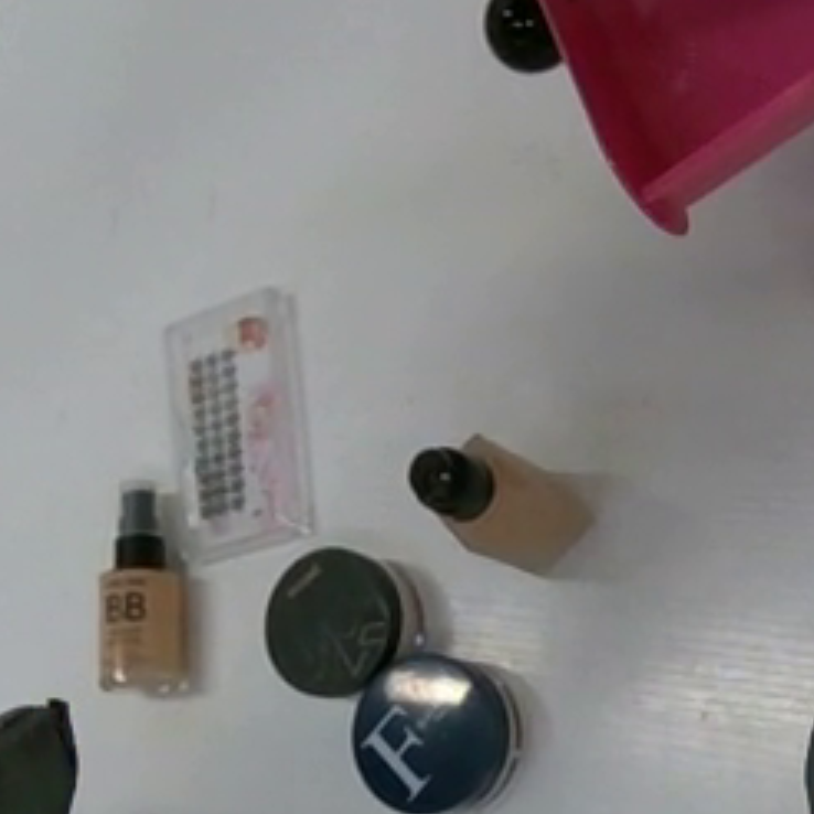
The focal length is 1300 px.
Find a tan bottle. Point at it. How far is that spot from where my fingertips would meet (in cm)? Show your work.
Where the fingertips would meet: pixel (431, 743), depth ≈ 14.9 cm
Tan bottle: pixel (507, 511), depth ≈ 46.5 cm
Forward = object depth − fingertip depth = 46.5 − 14.9 = 31.6 cm
Right of the fingertips ≈ 1.5 cm
Down from the fingertips ≈ -4.2 cm
Total distance = √(forward² + right² + down²) = √(31.6² + 1.5² + (-4.2)²) = 31.9 cm
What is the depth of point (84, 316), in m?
0.660
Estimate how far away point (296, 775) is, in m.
0.558
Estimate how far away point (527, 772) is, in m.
0.509
